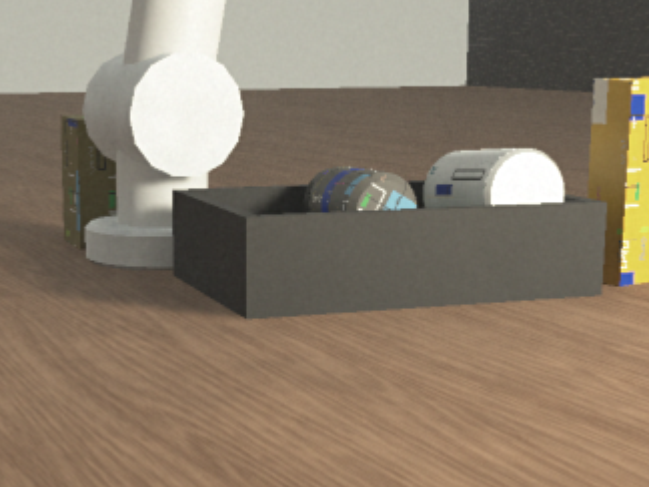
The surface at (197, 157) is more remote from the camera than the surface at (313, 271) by 7.8 in.
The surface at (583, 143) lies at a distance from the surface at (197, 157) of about 65.6 in.
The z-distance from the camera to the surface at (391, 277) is 40.2 in.
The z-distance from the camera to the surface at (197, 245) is 43.0 in.
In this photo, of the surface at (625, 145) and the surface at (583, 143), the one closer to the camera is the surface at (625, 145).
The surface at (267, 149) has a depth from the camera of 100.6 in.
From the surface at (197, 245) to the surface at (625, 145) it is 14.0 in.
